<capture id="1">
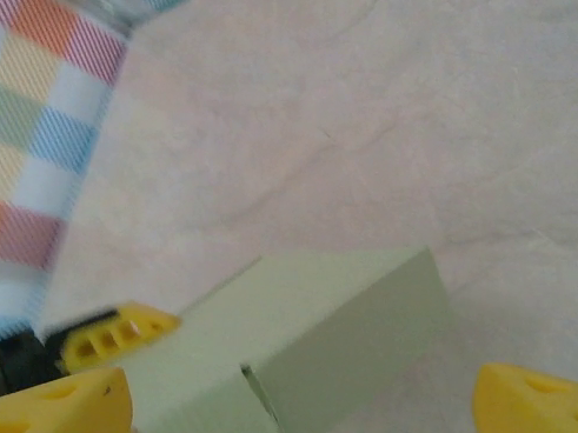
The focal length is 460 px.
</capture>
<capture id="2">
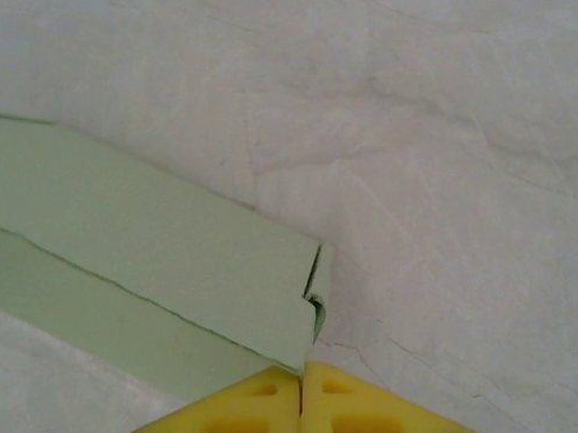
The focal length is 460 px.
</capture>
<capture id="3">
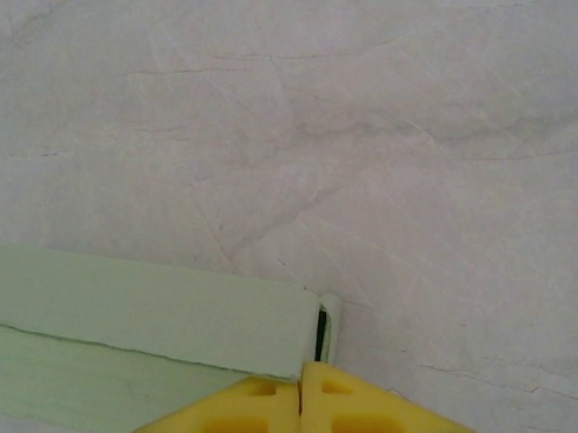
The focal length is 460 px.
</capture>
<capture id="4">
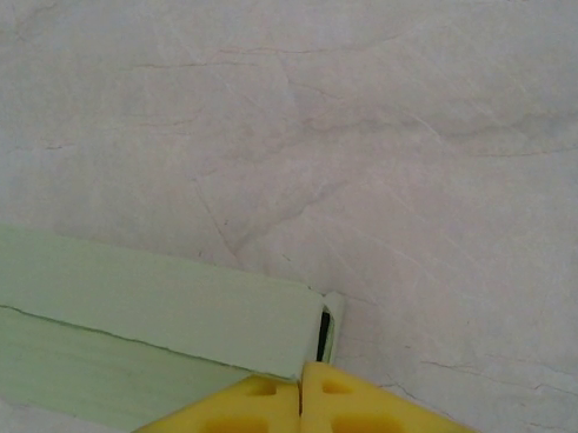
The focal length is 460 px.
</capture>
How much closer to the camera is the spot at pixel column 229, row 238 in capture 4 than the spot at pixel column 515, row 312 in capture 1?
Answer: 38mm.
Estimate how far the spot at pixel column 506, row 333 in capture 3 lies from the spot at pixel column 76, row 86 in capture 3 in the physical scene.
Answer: ~246mm.
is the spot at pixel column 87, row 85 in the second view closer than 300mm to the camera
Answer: Yep.
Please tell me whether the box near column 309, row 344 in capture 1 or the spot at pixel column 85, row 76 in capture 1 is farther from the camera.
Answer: The spot at pixel column 85, row 76 in capture 1.
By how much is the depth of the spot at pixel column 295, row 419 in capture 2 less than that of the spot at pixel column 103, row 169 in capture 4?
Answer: 169mm.
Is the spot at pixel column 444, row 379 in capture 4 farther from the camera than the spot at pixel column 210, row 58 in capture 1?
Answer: Nope.
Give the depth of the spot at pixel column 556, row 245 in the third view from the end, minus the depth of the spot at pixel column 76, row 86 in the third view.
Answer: -32mm.
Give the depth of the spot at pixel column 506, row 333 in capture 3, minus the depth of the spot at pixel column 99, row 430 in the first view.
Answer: 120mm.
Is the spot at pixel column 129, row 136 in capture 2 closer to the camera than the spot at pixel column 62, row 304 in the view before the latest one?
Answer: Nope.
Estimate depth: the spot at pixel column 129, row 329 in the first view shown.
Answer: ~264mm.
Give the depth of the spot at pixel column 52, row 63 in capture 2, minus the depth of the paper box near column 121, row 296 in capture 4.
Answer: 125mm.
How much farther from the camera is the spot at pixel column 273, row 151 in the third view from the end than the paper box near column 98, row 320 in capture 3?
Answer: 116mm.
